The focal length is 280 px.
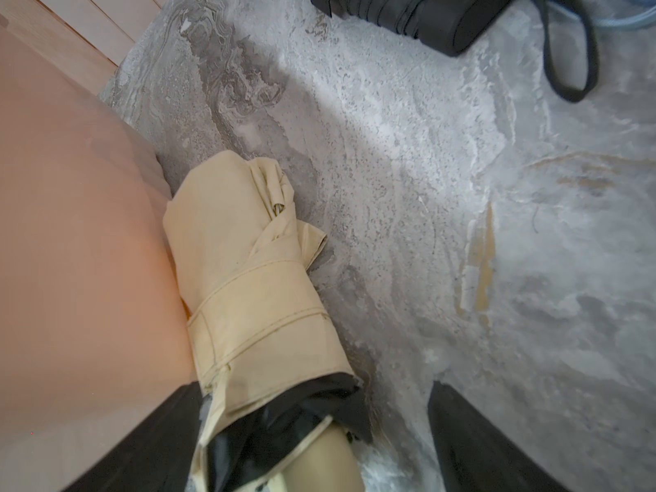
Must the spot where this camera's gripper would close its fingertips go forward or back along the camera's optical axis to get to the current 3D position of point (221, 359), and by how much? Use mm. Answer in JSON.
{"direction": "forward", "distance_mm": 19}

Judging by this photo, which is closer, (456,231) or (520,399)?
(520,399)

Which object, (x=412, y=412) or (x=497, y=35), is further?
(x=497, y=35)

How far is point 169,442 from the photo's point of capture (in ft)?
0.245

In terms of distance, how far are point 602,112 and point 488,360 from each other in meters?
0.113

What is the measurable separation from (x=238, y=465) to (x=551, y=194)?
0.536ft

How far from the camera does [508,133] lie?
13.9cm

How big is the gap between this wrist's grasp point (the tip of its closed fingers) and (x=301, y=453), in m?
0.017

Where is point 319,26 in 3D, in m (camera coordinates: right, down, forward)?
(-0.007, -0.167, 0.222)

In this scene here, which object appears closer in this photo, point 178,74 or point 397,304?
point 397,304

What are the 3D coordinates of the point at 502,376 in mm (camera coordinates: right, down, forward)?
(71, 50, 116)

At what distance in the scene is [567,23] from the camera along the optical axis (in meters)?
0.141

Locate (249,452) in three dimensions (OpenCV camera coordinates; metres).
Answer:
(-0.028, 0.069, 0.098)

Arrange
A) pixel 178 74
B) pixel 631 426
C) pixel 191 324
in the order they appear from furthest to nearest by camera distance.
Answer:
pixel 178 74 → pixel 191 324 → pixel 631 426

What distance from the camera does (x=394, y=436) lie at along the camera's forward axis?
125 mm

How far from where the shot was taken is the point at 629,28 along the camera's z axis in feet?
0.425

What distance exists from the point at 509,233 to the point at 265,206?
118mm

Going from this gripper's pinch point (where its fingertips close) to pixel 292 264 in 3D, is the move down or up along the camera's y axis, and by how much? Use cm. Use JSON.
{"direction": "up", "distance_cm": 4.1}

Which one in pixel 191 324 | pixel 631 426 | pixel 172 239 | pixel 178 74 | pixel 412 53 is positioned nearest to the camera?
pixel 631 426

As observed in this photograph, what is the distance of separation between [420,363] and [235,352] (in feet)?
0.271

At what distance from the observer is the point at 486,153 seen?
14.1 cm

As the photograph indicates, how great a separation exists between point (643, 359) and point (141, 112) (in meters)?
0.441

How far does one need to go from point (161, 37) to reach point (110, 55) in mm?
163

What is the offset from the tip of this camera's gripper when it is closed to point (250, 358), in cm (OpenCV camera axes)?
(-2.8, -0.8, 1.4)

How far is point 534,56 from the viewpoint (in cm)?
14.4

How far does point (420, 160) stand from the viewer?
0.155 meters

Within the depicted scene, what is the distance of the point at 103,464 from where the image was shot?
5.9 cm
